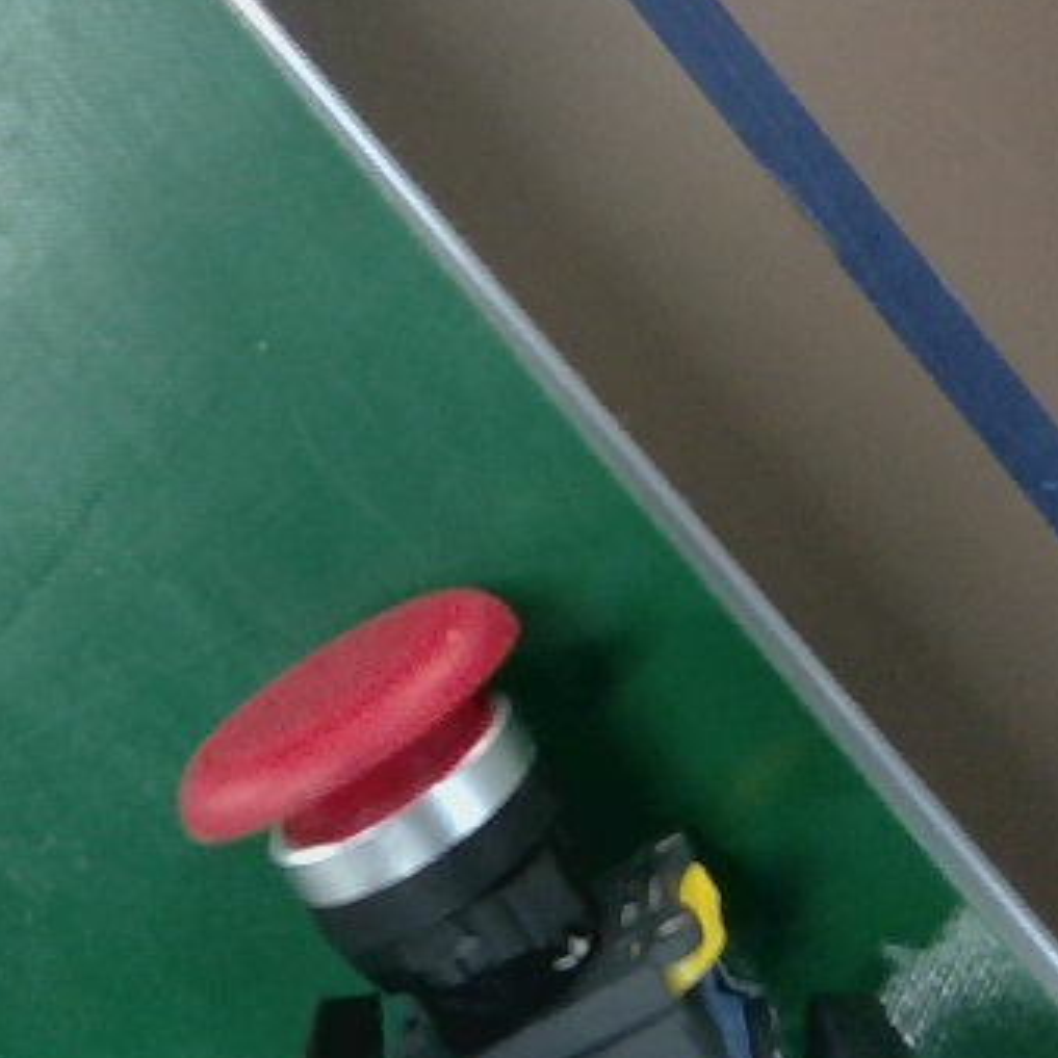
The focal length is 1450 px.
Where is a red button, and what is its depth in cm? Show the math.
Pixel: (379, 713)
Edge pixels: (196, 837), (516, 624)
Span in pixels = sqrt((516 - 196)^2 + (837 - 624)^2) = 384 px
True span ≈ 3.9 cm
Distance from the camera = focal length * true span / span in pixels = 1450 * 3.9 / 384 = 14.7 cm
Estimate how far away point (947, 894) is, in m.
0.162
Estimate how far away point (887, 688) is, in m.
0.229
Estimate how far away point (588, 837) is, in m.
0.165
